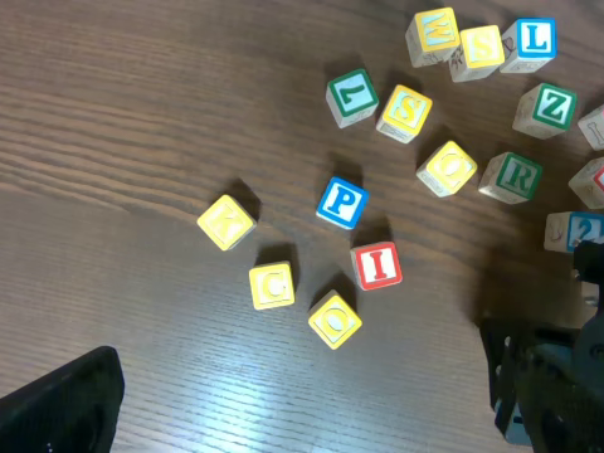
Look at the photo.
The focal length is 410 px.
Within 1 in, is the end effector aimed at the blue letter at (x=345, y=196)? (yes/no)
No
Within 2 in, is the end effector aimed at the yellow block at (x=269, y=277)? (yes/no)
No
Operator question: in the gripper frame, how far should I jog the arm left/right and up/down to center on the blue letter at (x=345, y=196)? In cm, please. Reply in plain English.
The alignment correction needed for the blue letter at (x=345, y=196) in the tool frame is 2.2 cm right and 4.0 cm down.
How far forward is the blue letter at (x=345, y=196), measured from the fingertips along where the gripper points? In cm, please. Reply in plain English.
Moving straight along its axis, the tool tip reaches the level of the blue letter at (x=345, y=196) after 20.8 cm.
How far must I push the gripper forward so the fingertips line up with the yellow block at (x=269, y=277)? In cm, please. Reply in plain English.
Moving straight along its axis, the tool tip reaches the level of the yellow block at (x=269, y=277) after 17.9 cm.
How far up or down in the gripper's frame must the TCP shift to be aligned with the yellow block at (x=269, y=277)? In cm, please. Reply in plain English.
In the gripper's own frame, the vertical correction needed to align with the yellow block at (x=269, y=277) is 9.1 cm down.
